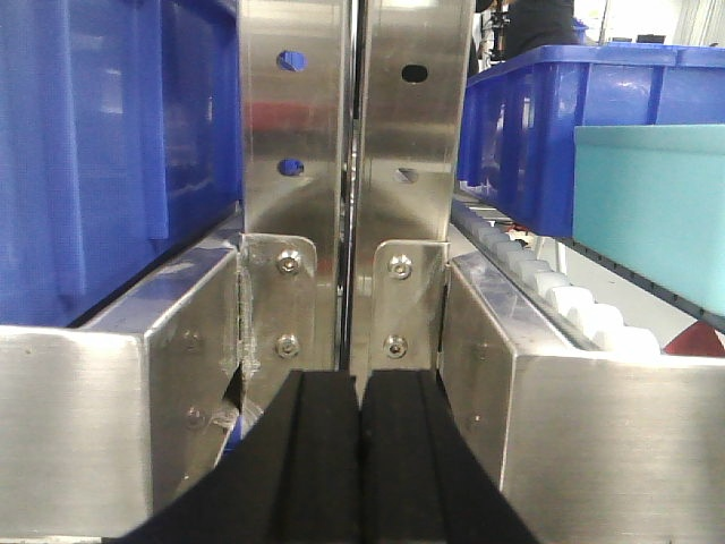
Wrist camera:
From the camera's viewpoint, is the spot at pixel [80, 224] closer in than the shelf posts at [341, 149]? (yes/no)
Yes.
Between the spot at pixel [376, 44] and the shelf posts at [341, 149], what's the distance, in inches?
1.9 inches.
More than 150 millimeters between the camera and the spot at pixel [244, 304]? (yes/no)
Yes.
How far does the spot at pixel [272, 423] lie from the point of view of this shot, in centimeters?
8.9 centimeters.
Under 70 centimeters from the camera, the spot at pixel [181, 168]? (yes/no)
Yes.
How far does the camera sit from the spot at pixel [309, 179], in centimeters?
26.5 centimeters.
